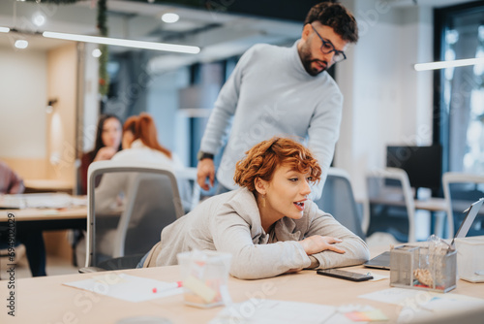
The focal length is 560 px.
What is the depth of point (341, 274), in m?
1.575
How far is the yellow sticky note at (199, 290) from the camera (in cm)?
121.5
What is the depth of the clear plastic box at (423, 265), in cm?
147.8
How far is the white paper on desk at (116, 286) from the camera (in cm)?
140.8
